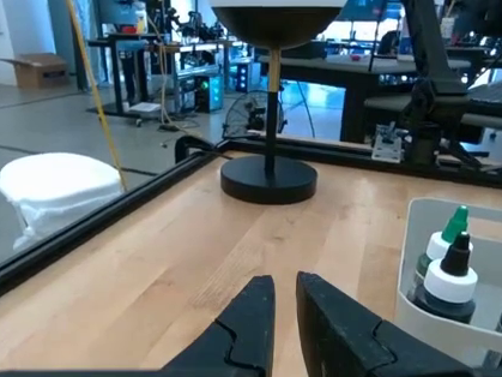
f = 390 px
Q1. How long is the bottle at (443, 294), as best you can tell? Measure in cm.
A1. Maybe 5.2 centimetres.

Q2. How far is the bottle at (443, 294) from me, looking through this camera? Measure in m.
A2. The depth is 0.232 metres.

